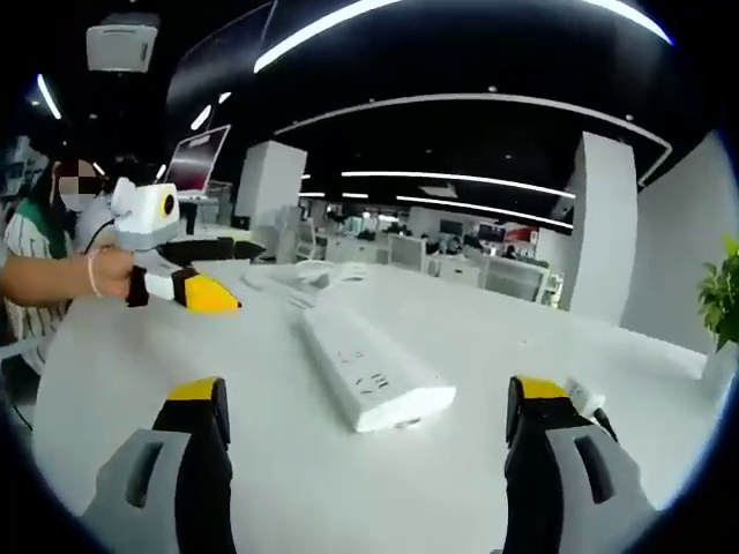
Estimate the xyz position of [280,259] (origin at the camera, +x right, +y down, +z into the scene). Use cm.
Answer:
(-137.3, -26.3, 366.0)

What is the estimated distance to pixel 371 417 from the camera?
6.09 inches

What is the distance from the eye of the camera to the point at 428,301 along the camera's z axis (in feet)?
1.926

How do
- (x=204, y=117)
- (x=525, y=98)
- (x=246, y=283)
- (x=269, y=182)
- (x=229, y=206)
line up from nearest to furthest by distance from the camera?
(x=246, y=283) < (x=525, y=98) < (x=204, y=117) < (x=269, y=182) < (x=229, y=206)

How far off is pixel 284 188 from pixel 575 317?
4.898m

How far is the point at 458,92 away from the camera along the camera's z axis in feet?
6.725

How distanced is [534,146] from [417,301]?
11.662 ft

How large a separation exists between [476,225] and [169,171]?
4.956 meters

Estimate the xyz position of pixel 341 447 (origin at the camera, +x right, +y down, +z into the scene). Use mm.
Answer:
(-18, 120, 140)

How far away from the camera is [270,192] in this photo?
13.967 ft

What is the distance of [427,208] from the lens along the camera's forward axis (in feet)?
15.381

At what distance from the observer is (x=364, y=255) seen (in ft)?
9.449

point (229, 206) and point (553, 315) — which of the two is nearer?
point (553, 315)

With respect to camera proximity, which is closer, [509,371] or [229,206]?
[509,371]

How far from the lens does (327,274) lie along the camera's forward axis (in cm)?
54.6

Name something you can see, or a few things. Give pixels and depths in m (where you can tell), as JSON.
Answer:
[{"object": "table", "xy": [139, 369]}, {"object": "charger", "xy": [587, 401]}, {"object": "power strip", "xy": [372, 372], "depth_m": 0.202}]

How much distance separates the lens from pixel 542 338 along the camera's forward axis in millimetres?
405

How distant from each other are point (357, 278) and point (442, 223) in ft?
14.169
